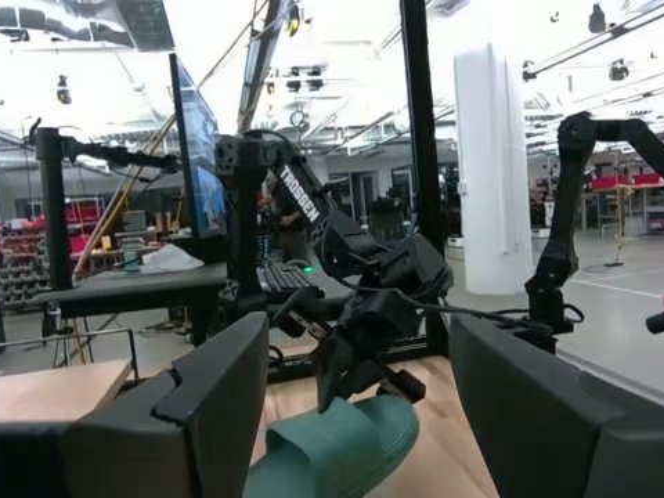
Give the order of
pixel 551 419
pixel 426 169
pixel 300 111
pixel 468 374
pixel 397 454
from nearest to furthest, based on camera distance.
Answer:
pixel 551 419
pixel 468 374
pixel 397 454
pixel 426 169
pixel 300 111

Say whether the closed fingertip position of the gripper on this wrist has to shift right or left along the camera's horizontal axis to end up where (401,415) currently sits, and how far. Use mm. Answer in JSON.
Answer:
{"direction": "right", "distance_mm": 61}

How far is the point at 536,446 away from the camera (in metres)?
0.072

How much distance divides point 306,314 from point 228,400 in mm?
441

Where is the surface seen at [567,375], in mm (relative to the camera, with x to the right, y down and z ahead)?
(38, 21, 74)

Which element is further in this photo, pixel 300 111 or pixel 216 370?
pixel 300 111

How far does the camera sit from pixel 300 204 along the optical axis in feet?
2.026

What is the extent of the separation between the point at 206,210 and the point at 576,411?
121.7 centimetres

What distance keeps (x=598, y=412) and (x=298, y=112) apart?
503.9cm

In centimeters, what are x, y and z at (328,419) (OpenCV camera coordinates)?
(-0.3, 15.4, 40.3)

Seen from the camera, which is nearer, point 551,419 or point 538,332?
point 551,419

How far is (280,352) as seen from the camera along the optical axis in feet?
2.449

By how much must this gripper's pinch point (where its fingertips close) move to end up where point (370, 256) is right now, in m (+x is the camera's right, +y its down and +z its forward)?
(0.038, -0.011, 0.431)

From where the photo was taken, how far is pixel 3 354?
11.889ft

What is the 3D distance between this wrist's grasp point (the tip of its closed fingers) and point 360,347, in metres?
0.367

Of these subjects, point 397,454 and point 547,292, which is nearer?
point 397,454

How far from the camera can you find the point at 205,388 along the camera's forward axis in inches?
2.65

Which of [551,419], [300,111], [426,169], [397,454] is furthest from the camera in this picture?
[300,111]

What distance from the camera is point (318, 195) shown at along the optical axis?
23.58 inches

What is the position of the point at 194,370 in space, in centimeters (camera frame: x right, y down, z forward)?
(-2.3, 2.0, 7.3)

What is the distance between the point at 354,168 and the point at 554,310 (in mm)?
4100

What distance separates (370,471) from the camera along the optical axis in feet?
1.257

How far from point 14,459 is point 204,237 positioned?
46.47 inches

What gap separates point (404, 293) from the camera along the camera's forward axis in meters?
0.487

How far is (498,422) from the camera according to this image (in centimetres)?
8.4

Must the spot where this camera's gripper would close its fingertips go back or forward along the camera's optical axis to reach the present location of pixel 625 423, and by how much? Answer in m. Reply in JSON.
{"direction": "back", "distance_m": 0.052}
